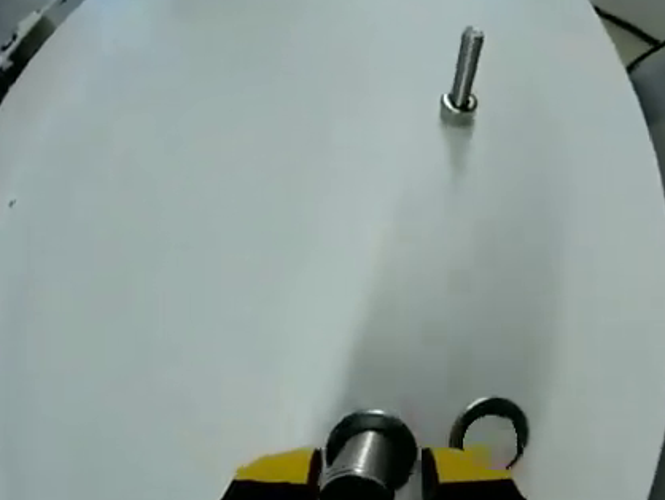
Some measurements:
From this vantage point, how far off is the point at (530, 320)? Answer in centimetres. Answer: 13.6
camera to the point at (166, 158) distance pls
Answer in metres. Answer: 0.209
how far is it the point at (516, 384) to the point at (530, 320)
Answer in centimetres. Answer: 3.1
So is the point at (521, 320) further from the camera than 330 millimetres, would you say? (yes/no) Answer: no
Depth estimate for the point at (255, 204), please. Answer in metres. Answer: 0.181
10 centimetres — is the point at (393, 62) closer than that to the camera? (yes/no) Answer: no
